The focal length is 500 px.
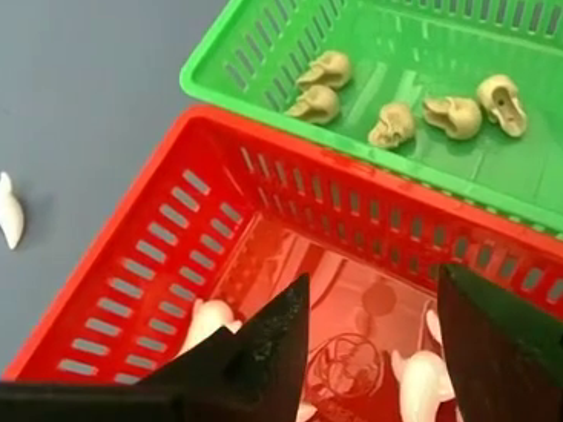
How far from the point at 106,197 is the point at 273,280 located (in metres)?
0.097

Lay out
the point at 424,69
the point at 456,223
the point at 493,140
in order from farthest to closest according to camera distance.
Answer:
the point at 424,69, the point at 493,140, the point at 456,223

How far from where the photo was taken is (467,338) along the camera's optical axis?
0.275ft

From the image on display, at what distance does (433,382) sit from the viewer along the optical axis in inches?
6.41

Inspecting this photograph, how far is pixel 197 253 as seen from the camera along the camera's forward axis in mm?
191

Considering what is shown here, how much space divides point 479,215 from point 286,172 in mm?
66

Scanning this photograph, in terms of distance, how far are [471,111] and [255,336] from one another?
0.152 m

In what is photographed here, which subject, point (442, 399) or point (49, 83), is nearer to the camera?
point (442, 399)

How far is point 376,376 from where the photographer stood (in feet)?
0.576

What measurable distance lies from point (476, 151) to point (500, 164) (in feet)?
0.037

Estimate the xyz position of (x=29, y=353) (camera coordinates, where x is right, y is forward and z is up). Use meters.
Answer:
(-0.073, 0.149, -0.041)

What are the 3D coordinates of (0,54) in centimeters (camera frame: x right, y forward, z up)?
(-16.7, 30.4, 9.3)

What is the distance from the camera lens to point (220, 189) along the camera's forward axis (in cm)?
18.9

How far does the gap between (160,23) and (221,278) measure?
15.7 cm

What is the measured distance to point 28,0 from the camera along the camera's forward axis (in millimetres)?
318

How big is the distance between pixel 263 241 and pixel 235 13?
0.293ft

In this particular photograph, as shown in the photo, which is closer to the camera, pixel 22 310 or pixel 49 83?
pixel 22 310

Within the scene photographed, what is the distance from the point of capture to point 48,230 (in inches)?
9.60

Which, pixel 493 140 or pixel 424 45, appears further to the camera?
pixel 424 45

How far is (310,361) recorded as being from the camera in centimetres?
18.4

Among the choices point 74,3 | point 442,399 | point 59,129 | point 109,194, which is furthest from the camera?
point 74,3

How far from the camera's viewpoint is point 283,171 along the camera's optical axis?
170 mm

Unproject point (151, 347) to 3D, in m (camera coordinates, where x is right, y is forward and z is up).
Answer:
(-0.047, 0.186, -0.050)
